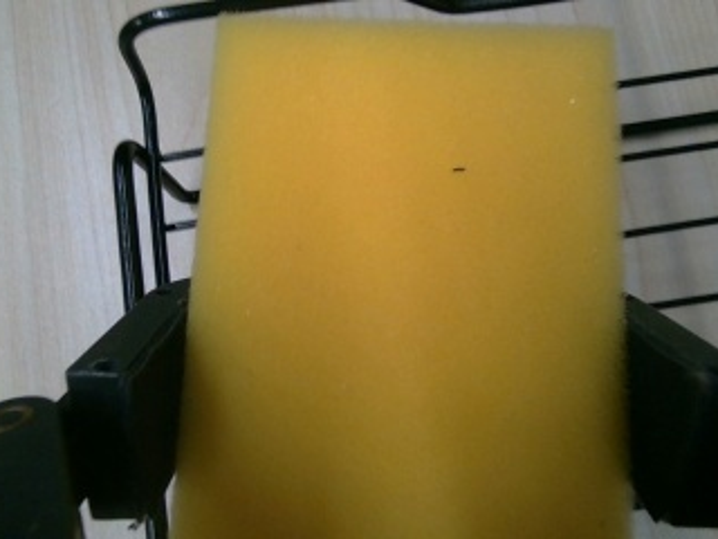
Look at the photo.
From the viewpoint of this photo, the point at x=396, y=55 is 75 millimeters away.
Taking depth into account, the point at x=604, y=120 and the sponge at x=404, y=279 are 40 millimeters apart.
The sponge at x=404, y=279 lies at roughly 72 millimeters from the camera.
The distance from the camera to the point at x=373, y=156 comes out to 74 millimeters.
